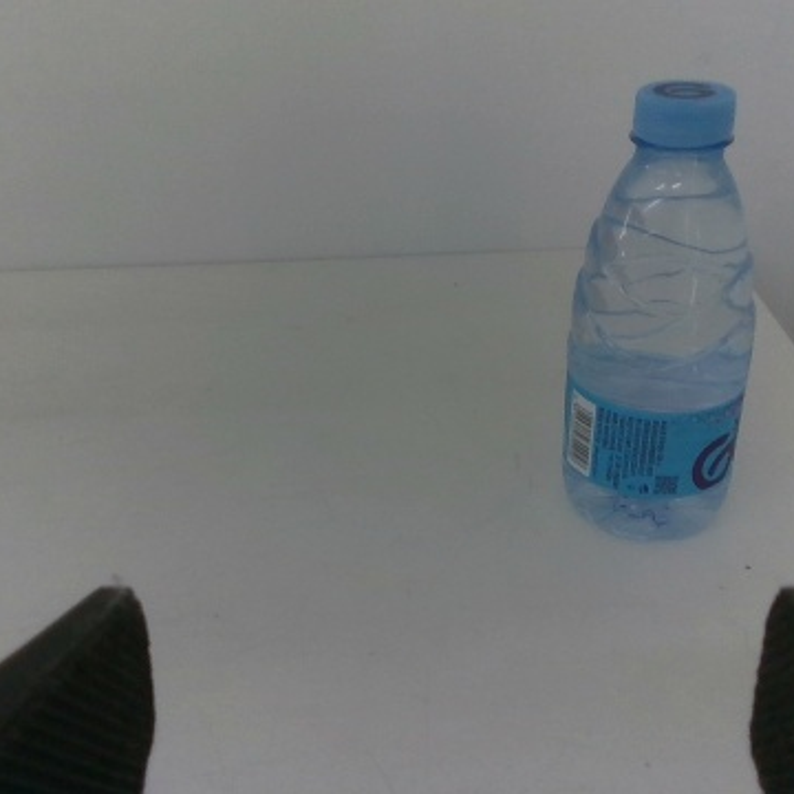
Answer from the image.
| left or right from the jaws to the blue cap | Right. |
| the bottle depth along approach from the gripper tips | 9.1 in. |
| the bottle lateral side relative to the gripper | Right. |
